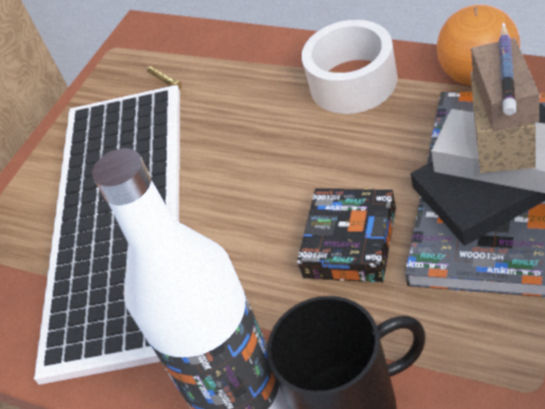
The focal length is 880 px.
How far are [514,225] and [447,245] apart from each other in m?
0.061

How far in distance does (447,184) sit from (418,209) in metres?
0.037

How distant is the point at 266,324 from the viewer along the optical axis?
78.3 centimetres

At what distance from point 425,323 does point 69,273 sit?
0.346m

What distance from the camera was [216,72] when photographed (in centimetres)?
102.8

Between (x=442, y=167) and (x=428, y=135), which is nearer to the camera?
(x=442, y=167)

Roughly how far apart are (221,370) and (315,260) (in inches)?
7.50

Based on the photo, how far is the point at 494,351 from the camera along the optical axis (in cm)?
71.4

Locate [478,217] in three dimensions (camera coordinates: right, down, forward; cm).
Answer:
(17.8, 1.2, 75.4)

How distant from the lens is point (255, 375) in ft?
2.126

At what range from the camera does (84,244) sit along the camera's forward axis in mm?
876

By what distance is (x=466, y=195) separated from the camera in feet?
2.535

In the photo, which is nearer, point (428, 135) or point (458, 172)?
point (458, 172)

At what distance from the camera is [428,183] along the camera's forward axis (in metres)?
0.792

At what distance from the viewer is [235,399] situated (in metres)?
0.648

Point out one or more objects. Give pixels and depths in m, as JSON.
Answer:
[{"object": "keyboard", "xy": [95, 239], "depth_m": 0.874}, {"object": "box", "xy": [493, 86], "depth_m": 0.692}]

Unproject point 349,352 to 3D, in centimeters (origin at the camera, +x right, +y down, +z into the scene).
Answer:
(6.3, 12.2, 71.8)
